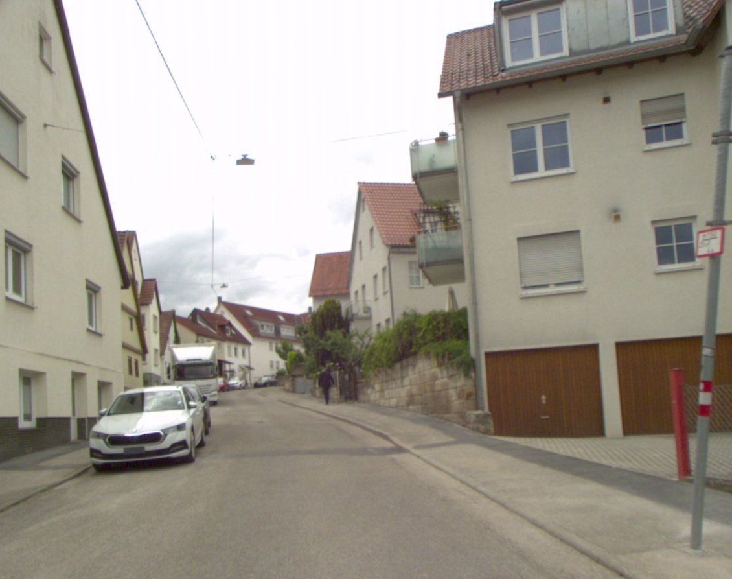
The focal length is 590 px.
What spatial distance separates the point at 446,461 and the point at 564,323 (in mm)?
5506

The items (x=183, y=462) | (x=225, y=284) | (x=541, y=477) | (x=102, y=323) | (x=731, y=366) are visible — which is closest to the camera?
(x=541, y=477)

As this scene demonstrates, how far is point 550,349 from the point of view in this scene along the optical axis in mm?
13871

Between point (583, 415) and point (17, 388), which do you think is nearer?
point (17, 388)

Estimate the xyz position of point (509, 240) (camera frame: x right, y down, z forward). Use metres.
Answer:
(3.33, -1.07, 14.39)

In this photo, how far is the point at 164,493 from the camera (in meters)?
8.20

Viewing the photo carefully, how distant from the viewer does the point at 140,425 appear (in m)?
10.0

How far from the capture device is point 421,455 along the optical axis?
1050 centimetres

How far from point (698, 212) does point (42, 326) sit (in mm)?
14837

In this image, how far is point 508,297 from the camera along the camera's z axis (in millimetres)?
14171

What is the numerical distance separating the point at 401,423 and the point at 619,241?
22.4ft

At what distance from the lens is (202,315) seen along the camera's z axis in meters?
73.3

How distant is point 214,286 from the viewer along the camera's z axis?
35.3 meters

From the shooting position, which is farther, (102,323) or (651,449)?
(102,323)

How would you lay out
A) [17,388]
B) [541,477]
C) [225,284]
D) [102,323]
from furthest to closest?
[225,284]
[102,323]
[17,388]
[541,477]

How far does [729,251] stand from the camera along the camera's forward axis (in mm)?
13241

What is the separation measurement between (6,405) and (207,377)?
19955 millimetres

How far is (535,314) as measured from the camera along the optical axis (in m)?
14.0

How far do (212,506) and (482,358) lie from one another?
8420 mm

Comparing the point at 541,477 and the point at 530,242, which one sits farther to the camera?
the point at 530,242

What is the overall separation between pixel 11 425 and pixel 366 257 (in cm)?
2555

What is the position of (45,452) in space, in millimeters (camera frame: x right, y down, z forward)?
(-7286, 3663, 12627)

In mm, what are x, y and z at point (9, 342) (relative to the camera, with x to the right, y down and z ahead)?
(-7361, 1102, 11771)
